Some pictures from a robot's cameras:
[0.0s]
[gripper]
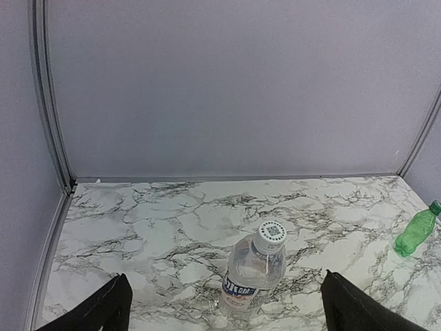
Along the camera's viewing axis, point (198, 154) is 0.560 metres out.
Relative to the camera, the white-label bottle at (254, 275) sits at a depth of 0.226 metres.
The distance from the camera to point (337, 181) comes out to 0.661 metres.
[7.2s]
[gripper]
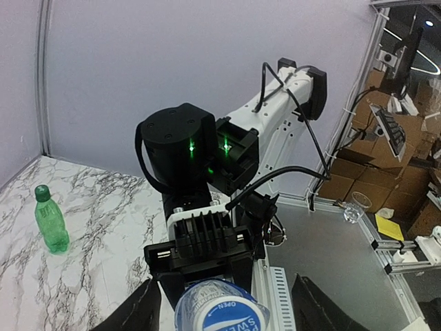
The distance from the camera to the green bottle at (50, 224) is 0.363 metres.
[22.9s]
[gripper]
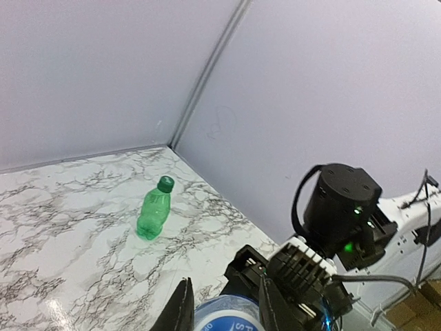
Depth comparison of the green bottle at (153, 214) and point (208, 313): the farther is the green bottle at (153, 214).
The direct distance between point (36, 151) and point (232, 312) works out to 0.628 metres.
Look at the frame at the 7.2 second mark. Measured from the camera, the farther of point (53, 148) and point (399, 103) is point (399, 103).
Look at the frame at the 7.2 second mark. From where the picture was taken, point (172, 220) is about 0.180 metres away.
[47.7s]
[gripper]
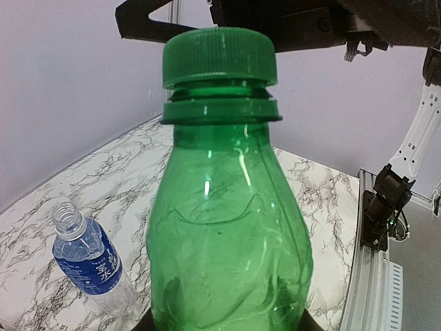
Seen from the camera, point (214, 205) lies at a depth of 0.057 metres.
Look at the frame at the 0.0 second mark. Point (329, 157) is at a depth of 0.654 metres.
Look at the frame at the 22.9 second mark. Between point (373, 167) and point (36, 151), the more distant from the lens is point (373, 167).
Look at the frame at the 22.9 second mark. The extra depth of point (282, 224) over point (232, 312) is 0.640 metres.
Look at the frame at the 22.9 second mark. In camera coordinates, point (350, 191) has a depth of 0.183 metres.
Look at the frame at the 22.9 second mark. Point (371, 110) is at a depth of 0.548 metres.
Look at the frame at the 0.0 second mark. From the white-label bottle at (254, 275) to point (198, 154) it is 0.377 metres.
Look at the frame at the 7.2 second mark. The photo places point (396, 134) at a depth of 0.628 metres.
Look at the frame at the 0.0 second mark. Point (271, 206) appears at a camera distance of 0.535 metres.
